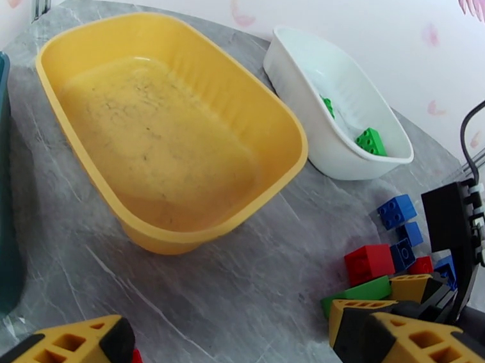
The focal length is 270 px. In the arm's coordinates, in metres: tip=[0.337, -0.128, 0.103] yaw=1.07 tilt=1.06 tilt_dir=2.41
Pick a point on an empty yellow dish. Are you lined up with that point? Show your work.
Empty yellow dish: at (160, 141)
Where the gripper would land, going straight down: (196, 336)
Offset right in the picture ≈ -0.049 m
Offset up in the picture ≈ 0.156 m
Picture right, in the arm's axes = (cos(yaw), sin(yaw)) = (cos(1.07), sin(1.07)) = (0.480, 0.877)
Picture up, in the arm's axes = (-sin(yaw), cos(yaw)) = (-0.877, 0.480)
Move = offset right * picture right + offset up * picture up = -0.049 * (0.480, 0.877) + 0.156 * (-0.877, 0.480) = (-0.160, 0.032) m
Target = tip + move = (0.337, -0.128) + (-0.160, 0.032) = (0.177, -0.096) m
Length of the move = sqrt((-0.160)^2 + 0.032^2) = 0.163 m
Lined up (within 0.02 m)? 0.163 >= 0.02, so no
